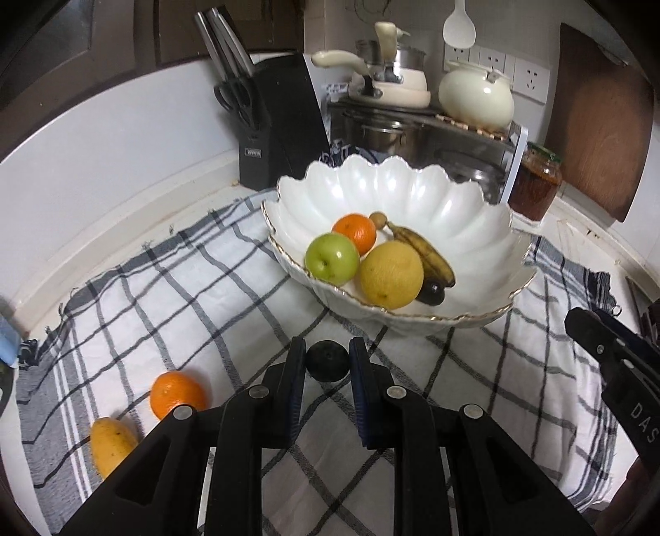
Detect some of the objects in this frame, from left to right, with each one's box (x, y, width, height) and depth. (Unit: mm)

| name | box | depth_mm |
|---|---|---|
| orange fruit | [150, 371, 58, 49] | 140 |
| black knife block | [238, 54, 91, 136] | 351 |
| white scalloped bowl | [262, 155, 273, 180] | 277 |
| green apple | [305, 232, 55, 55] | 211 |
| orange fruit | [332, 214, 45, 42] | 248 |
| cream ceramic pot | [438, 61, 76, 69] | 300 |

